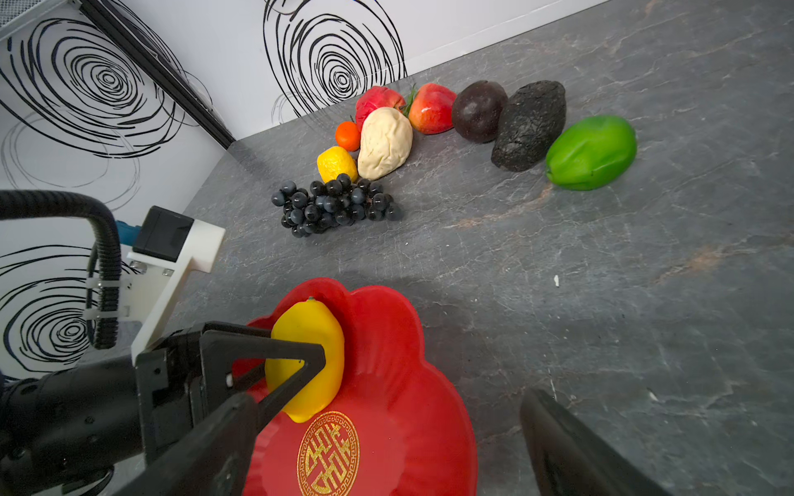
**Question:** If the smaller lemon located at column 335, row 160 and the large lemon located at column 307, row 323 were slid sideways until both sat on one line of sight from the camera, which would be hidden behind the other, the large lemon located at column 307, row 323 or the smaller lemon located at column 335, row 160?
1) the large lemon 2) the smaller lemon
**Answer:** 2)

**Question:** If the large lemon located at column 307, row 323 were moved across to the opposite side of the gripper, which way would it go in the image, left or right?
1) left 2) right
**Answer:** 2)

